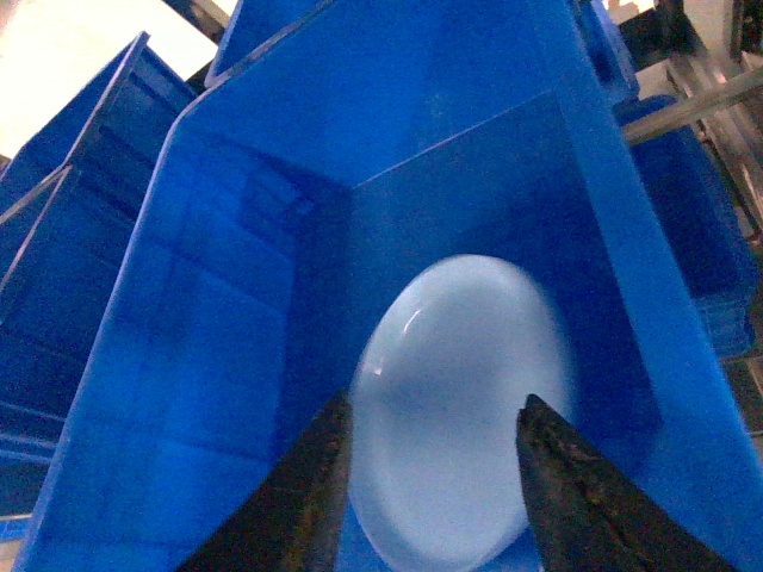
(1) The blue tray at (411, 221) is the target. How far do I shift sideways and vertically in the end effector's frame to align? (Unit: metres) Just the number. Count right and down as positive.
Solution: 0.005, 0.089
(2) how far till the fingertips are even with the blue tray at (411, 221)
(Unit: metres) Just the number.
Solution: 0.338
